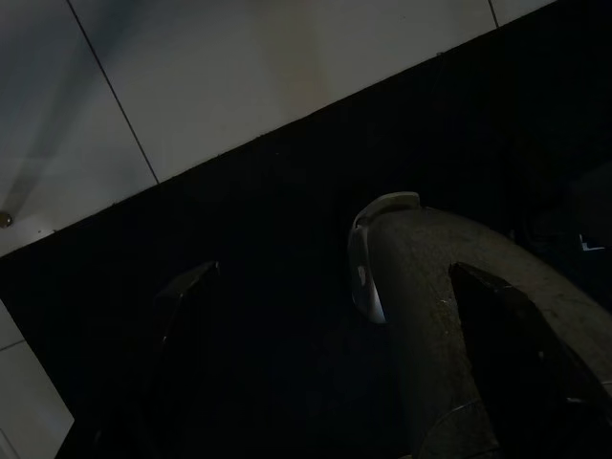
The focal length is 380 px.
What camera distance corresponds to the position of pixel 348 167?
50.0cm

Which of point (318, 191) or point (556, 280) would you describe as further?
point (318, 191)

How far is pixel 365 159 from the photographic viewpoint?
49.8 cm

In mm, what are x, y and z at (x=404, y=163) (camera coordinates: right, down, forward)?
(128, -88, 498)

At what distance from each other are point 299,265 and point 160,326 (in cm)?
44.0

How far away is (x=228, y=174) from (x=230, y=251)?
102mm

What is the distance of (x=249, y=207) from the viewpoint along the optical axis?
50.9 cm

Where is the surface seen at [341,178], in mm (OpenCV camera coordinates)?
(46, -68, 501)

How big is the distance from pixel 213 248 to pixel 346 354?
0.234 meters

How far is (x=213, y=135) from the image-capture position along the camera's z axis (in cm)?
50.1

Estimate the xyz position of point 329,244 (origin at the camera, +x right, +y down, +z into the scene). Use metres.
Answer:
(0.030, 0.019, 0.510)

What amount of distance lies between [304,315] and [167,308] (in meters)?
0.454

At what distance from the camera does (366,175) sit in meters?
0.500

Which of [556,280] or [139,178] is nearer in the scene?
[556,280]

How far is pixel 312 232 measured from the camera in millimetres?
510

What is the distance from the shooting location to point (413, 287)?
6.44 inches

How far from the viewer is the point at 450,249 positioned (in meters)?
0.171

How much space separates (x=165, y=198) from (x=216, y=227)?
0.258 ft

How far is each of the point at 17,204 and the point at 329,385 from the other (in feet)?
1.655

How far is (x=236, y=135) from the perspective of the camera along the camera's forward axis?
49.8 cm

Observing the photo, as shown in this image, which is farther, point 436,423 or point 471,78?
point 471,78
